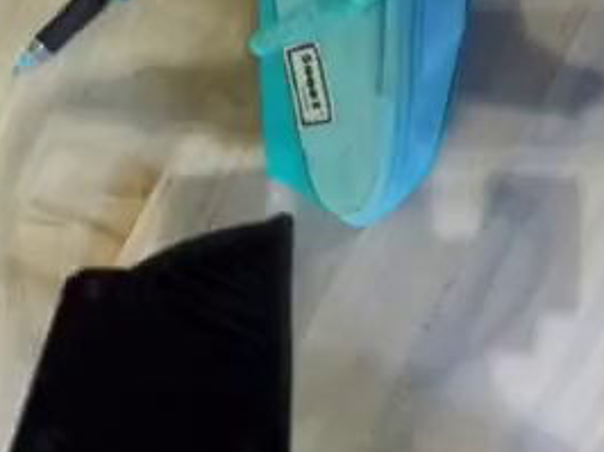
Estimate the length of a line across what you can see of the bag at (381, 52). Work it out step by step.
Actual size ~ 8.4 cm
Opposite edges: (250, 49), (457, 55)
Apparent size = sqrt((457 - 250)**2 + (55 - 49)**2) = 207 px
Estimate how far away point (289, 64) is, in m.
0.331
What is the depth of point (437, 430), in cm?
38.0
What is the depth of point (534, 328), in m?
0.382
